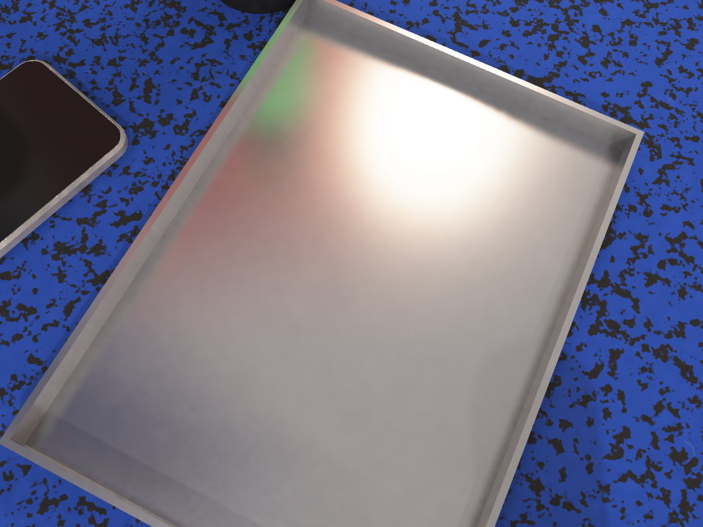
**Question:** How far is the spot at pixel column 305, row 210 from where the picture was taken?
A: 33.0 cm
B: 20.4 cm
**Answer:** A

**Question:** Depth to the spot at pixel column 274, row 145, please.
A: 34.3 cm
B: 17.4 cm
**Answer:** A

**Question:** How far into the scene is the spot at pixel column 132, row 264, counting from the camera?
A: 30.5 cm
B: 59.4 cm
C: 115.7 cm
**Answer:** A

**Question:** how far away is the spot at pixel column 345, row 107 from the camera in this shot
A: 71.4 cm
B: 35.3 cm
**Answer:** B

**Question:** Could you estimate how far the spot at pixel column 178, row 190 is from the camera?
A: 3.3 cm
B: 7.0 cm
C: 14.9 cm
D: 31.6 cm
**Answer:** D

